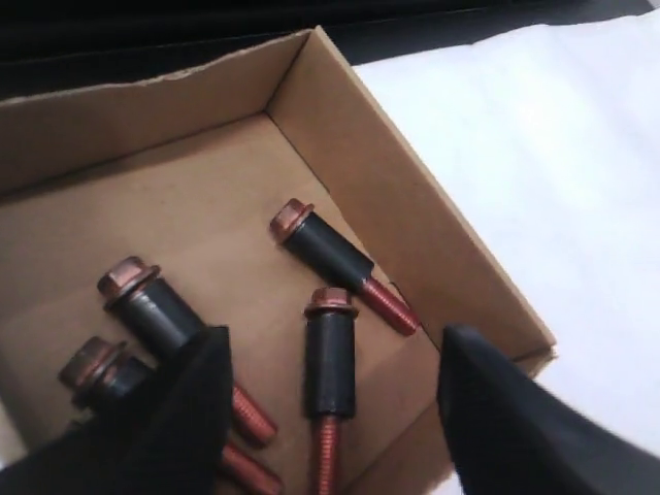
Operator: Is point (374, 310) nearer to the point the photo was taken from than point (638, 378)?
Robot: yes
Operator: In the actual world, point (89, 85) is how far from point (19, 380)?
Robot: around 12.0 centimetres
Operator: Give me the range from the camera to point (477, 441).
Robot: around 8.4 centimetres
Operator: Can you tell how far point (154, 394) is from the camera?
Robot: around 8.5 centimetres
Operator: Point (19, 380) is how far from the camera?
Robot: around 14.6 centimetres
Operator: How far away from the viewer does point (286, 150) sit?
Robot: around 22.7 centimetres
